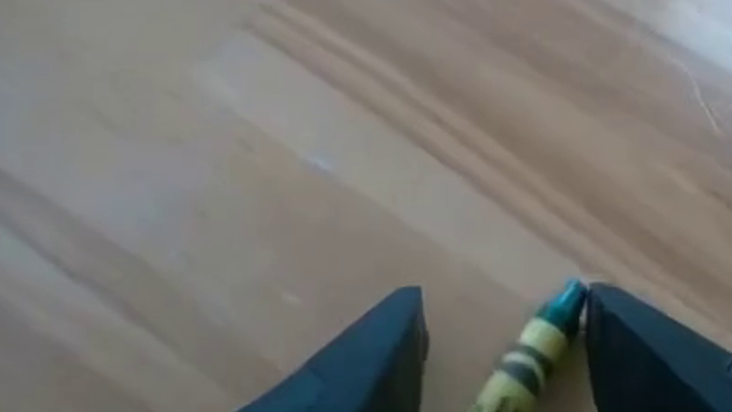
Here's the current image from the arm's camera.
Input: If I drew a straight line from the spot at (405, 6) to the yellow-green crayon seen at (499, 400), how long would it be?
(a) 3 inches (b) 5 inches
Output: a
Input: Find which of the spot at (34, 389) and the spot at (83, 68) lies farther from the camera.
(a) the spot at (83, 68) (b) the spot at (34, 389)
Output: a
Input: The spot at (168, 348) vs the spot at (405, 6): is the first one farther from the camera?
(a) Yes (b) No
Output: b
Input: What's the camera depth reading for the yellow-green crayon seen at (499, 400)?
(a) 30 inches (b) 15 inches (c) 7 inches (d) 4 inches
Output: d
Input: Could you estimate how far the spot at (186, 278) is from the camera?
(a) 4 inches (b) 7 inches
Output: a
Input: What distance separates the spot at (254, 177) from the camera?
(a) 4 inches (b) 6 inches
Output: a
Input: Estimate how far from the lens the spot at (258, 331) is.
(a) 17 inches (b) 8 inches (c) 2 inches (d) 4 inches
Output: d
